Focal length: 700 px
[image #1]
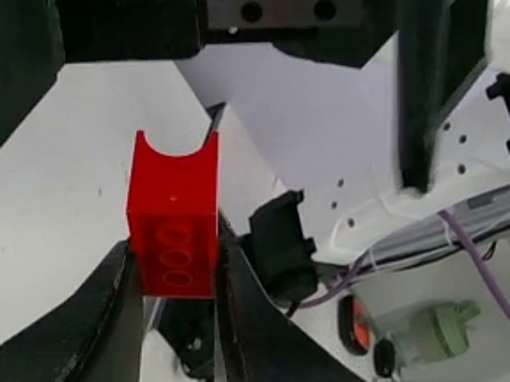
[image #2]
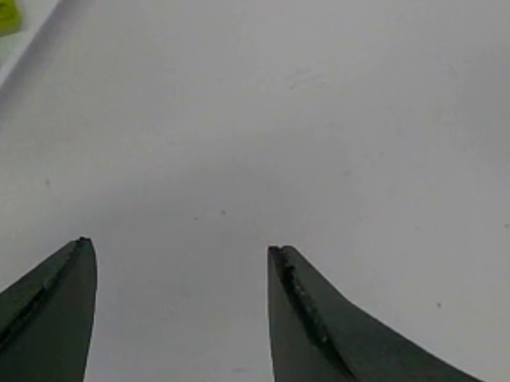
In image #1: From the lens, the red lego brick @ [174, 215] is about 12.0 cm away.
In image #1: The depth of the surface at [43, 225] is 51.2 cm.
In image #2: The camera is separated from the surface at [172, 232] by 40.0 cm.
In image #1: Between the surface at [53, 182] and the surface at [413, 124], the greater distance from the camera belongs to the surface at [53, 182].
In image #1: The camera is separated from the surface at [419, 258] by 93.8 cm.
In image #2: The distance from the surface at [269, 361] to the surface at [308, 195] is 10.4 cm.
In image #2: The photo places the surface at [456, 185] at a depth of 48.1 cm.
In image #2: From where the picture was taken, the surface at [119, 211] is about 38.9 cm away.
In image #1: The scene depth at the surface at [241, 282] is 11.8 cm.
